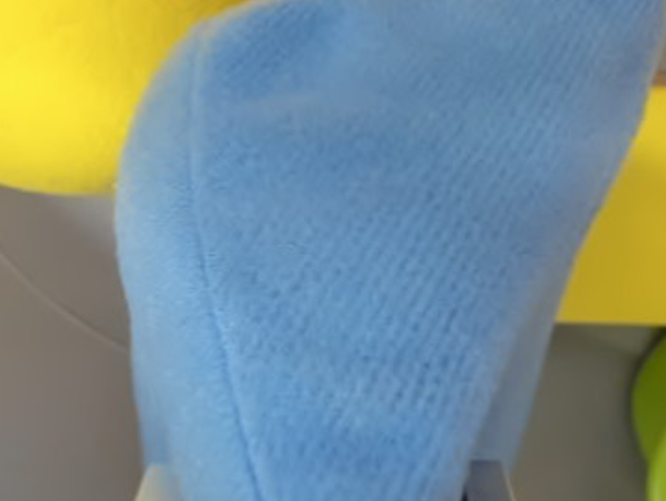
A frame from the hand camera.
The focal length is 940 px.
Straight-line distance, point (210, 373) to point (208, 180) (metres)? 0.020 metres
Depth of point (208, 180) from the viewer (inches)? 3.8 inches
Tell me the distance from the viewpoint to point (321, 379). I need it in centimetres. 8.8 centimetres
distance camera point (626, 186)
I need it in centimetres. 16.1 centimetres
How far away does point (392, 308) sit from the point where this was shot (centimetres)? 9.0 centimetres
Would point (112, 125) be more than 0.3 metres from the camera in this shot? nope
